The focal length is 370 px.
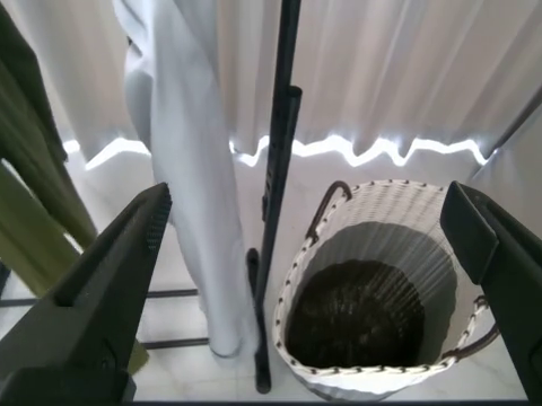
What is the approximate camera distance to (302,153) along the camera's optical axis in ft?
4.917

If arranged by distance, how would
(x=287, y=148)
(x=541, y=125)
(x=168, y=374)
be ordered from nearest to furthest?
1. (x=287, y=148)
2. (x=168, y=374)
3. (x=541, y=125)

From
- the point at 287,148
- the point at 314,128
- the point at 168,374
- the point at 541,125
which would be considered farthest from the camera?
the point at 314,128

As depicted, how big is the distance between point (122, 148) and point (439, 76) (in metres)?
1.194

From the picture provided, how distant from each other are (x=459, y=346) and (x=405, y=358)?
0.364 metres

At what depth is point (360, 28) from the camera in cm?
113.5

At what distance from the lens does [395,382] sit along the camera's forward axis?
0.596 meters

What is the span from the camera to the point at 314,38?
1.146m

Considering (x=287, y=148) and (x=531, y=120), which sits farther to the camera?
(x=531, y=120)

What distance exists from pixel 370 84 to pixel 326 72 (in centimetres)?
17.7

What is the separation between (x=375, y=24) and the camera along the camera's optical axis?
112.7 centimetres

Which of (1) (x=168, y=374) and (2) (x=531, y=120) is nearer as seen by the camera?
(1) (x=168, y=374)

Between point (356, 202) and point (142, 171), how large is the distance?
2.828ft

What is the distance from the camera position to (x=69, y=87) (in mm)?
1157

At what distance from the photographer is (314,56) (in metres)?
1.202

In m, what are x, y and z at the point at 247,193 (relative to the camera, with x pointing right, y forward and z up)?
(-0.081, 1.331, 0.038)

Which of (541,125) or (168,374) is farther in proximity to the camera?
(541,125)

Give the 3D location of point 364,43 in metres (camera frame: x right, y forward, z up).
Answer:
(0.307, 1.178, 0.524)

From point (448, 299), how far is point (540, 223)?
1.907 ft

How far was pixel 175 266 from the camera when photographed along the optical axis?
3.662 ft

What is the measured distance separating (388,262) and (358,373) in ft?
1.635

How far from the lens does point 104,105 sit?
1248mm

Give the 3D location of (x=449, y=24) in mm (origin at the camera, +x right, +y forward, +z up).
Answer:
(571, 1132, 571)
